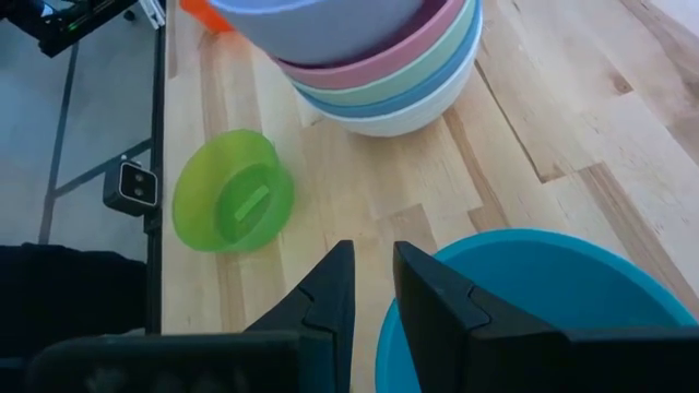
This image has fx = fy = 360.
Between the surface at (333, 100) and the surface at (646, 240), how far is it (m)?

0.222 meters

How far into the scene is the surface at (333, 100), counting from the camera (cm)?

24.4 centimeters

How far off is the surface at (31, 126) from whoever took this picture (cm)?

240.3 centimeters

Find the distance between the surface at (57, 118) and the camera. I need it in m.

2.308 meters

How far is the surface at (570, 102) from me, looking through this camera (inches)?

10.9 inches

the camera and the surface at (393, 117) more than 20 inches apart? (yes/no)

no

